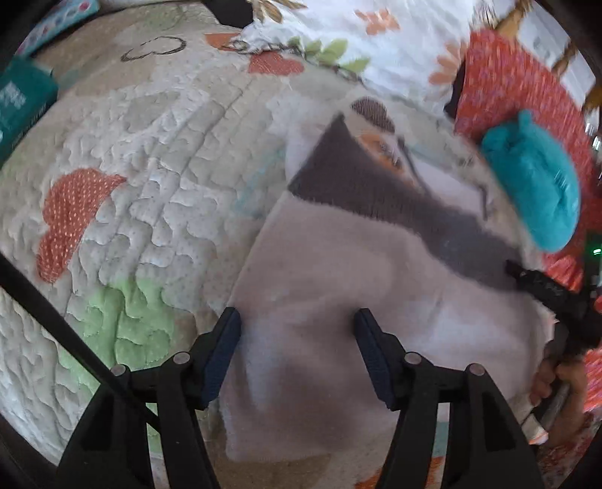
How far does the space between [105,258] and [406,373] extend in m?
0.161

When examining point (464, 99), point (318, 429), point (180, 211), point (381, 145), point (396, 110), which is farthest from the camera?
point (464, 99)

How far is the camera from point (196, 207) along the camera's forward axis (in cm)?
14.1

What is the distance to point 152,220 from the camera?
0.411ft

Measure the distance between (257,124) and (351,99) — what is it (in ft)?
0.528

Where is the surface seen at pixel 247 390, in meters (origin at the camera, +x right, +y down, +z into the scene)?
(-0.025, 0.070, 0.100)

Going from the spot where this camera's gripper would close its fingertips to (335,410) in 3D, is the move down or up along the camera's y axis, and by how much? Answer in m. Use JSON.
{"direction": "down", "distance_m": 0.051}

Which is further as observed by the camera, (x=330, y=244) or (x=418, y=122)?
(x=418, y=122)

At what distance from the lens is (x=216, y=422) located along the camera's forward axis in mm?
91

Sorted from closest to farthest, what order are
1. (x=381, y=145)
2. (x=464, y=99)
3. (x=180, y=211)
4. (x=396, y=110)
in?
(x=180, y=211), (x=381, y=145), (x=396, y=110), (x=464, y=99)

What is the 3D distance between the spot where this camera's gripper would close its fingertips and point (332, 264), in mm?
35

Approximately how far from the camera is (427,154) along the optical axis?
26.9 cm

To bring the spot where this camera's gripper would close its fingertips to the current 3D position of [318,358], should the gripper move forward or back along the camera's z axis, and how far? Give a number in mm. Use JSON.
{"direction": "back", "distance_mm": 19}

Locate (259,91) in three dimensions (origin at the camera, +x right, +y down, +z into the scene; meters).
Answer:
(-0.044, -0.183, 0.214)

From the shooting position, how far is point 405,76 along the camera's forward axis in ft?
0.902

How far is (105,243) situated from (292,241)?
4.61 inches

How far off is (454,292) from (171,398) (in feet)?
0.590

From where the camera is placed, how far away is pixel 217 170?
0.159m

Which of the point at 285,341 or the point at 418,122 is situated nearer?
the point at 285,341

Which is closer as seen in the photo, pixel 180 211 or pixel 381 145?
pixel 180 211

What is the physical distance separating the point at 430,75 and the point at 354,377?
45.4 cm

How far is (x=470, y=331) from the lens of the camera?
0.135 metres

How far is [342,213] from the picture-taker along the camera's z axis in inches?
5.77

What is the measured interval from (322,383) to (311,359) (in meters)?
0.015

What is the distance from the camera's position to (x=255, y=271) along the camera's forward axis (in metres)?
0.125

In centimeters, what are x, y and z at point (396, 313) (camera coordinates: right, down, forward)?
(6.0, 3.7, 12.8)

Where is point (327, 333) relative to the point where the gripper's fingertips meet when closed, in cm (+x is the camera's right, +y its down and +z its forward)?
(1.6, 0.8, -1.4)
